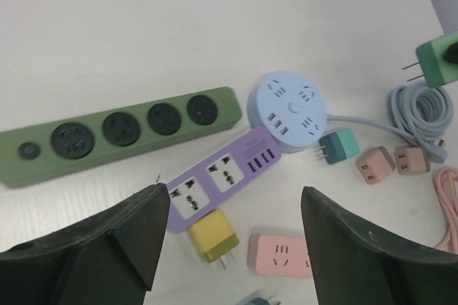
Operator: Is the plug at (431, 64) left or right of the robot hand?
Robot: right
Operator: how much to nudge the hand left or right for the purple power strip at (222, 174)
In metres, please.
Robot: 0.019 metres to the left
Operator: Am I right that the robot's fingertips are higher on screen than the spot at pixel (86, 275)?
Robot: yes
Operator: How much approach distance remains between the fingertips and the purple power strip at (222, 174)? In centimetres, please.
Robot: 11.0 centimetres
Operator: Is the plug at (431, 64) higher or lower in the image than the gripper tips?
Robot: higher
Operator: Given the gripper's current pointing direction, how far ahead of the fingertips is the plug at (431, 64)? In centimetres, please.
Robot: 14.9 centimetres
